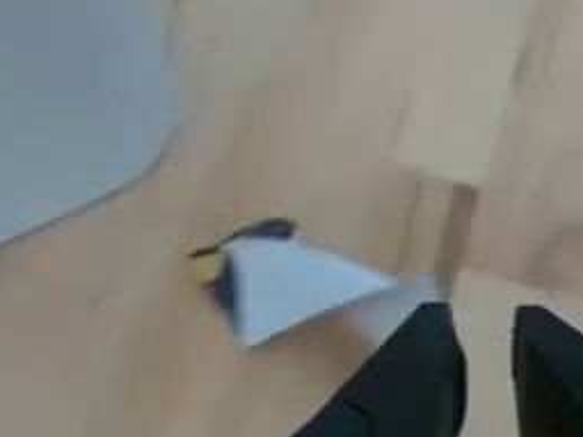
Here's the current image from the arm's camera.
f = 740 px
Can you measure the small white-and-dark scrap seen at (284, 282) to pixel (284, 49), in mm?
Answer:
About 97 mm
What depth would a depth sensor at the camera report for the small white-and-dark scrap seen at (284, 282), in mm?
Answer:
About 229 mm
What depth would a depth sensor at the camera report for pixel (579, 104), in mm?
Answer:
About 262 mm
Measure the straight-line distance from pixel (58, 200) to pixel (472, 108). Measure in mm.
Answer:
About 142 mm
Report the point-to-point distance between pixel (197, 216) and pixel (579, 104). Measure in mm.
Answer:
About 143 mm
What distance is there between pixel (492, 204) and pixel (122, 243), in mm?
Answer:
About 120 mm
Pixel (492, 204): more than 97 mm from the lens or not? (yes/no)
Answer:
Yes
